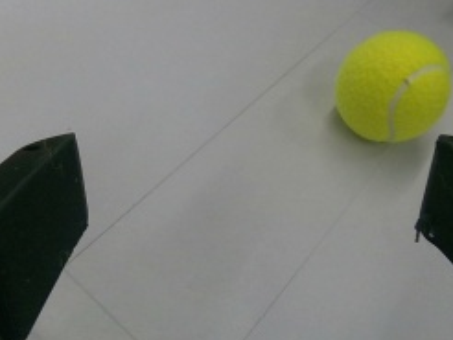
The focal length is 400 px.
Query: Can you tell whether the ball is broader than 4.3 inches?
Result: No.
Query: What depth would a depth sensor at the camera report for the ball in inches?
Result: 8.5
